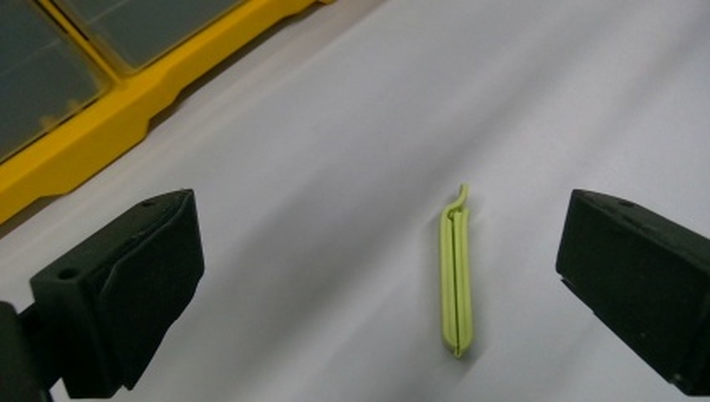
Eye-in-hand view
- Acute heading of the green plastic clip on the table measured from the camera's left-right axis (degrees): 84 deg
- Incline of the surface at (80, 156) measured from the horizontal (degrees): 89 deg
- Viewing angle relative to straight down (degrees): 29 deg
